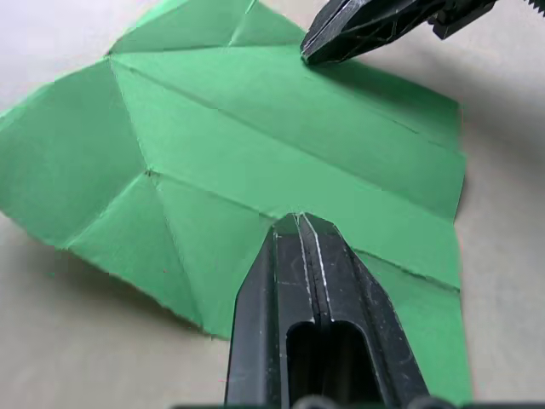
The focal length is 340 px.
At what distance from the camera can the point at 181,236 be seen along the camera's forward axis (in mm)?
90

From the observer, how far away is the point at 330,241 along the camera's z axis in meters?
0.07

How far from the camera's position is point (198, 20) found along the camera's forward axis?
14.2cm

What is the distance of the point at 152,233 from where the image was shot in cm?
8.7

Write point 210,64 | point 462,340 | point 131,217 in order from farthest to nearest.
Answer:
1. point 210,64
2. point 462,340
3. point 131,217

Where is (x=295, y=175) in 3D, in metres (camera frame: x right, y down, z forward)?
(0.008, -0.010, 0.115)

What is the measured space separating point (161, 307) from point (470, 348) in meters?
0.10

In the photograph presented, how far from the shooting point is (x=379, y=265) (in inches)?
4.32

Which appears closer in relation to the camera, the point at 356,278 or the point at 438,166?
the point at 356,278

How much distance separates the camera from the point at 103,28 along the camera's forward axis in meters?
0.13

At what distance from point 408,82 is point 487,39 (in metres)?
0.12

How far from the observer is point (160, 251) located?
0.281 ft

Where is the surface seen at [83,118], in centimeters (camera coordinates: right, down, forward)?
(-5.4, -2.4, 9.5)

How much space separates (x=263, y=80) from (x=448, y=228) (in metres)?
0.10

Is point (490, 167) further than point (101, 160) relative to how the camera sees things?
Yes

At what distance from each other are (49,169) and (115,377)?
53 mm

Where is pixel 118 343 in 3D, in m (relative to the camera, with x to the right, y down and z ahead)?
(-0.037, 0.034, 0.080)

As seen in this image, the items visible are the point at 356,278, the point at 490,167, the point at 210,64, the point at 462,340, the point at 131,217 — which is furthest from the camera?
the point at 490,167

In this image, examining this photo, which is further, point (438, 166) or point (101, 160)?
point (438, 166)

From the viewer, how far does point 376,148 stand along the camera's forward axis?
0.458 feet

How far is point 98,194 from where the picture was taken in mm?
86

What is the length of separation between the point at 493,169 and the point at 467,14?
7.1 cm

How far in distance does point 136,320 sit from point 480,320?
10.9cm
